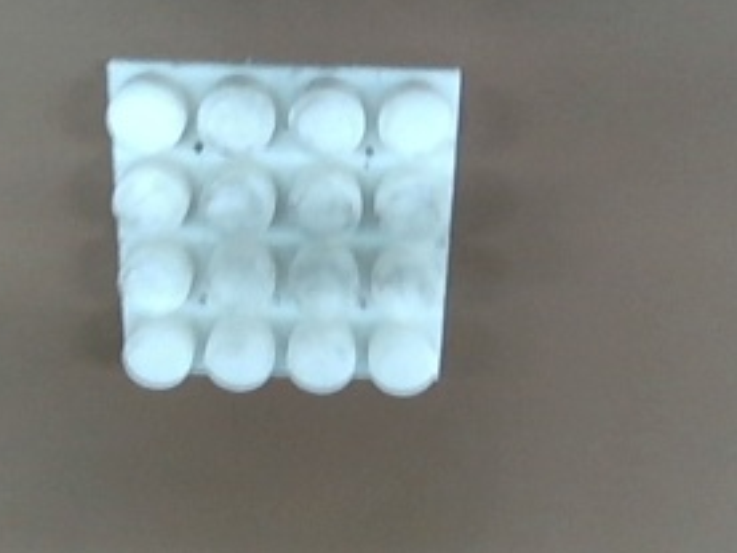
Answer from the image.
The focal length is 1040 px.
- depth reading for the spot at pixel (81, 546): 46.7 centimetres
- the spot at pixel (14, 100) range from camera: 37.9 centimetres
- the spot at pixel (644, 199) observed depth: 40.1 centimetres
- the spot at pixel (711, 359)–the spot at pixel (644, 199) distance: 8.0 centimetres
